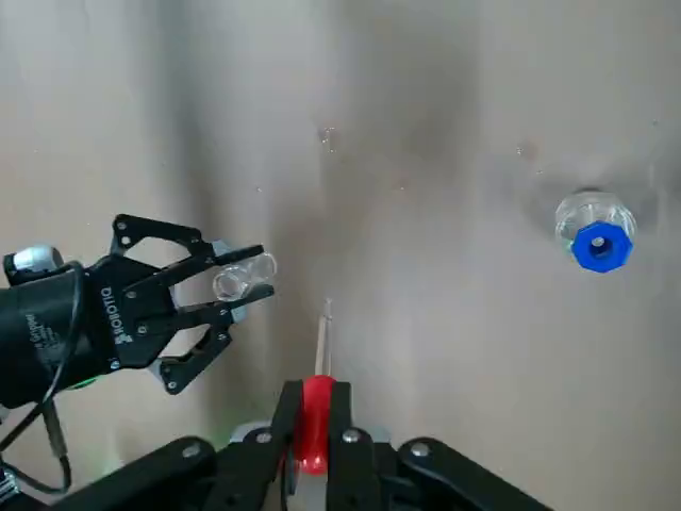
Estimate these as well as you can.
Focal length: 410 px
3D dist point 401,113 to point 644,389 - 361 mm
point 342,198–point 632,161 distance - 284 mm
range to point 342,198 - 487 mm
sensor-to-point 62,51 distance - 642 mm
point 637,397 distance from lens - 399 mm
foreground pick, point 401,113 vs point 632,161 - point 632,161
